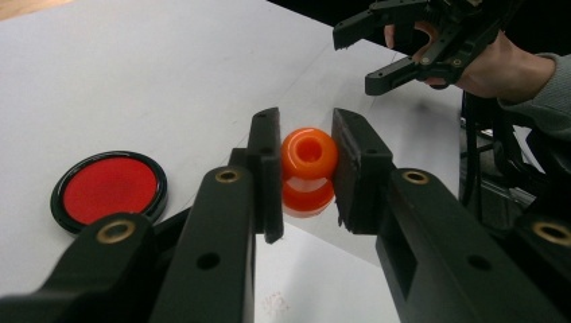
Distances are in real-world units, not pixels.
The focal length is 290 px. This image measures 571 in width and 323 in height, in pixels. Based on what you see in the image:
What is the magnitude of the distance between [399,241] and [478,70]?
0.847 feet

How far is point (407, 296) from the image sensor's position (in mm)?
68

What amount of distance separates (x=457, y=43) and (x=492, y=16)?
31 mm

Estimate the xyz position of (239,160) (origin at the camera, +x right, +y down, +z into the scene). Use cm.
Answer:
(-1.5, 0.0, 9.1)

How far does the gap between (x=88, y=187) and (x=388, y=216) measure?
0.636 ft

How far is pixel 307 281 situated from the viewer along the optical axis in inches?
7.54

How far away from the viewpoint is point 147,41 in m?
0.337

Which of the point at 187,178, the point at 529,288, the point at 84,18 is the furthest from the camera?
the point at 84,18

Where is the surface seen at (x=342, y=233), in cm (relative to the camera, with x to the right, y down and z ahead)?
(4.3, 5.4, 22.1)

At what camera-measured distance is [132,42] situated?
33.0 centimetres

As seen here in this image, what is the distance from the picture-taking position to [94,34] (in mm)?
325

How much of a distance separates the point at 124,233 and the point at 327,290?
16.0 centimetres

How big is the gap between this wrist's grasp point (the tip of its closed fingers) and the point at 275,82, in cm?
24.2

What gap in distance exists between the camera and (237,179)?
7.6cm

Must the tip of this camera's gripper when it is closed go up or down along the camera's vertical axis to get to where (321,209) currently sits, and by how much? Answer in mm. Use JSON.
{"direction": "down", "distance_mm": 22}

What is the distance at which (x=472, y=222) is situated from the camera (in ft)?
0.200

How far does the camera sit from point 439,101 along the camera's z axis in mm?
382

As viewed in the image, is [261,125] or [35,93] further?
[35,93]

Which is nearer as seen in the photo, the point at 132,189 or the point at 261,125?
the point at 261,125

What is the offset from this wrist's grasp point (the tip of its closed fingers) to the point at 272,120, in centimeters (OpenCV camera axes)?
(-0.9, -1.0, -0.5)

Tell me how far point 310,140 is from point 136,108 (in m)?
0.220

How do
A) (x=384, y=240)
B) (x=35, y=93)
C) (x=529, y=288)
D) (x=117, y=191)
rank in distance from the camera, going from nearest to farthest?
(x=529, y=288) < (x=384, y=240) < (x=117, y=191) < (x=35, y=93)

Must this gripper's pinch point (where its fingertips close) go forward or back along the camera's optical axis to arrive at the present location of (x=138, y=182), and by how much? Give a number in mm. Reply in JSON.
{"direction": "forward", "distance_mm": 93}

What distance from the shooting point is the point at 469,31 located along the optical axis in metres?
0.235

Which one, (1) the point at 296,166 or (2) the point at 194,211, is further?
(1) the point at 296,166

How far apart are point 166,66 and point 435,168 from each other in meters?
0.300

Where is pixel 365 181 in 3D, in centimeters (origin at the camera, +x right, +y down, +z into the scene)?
(2.3, 0.6, 8.4)
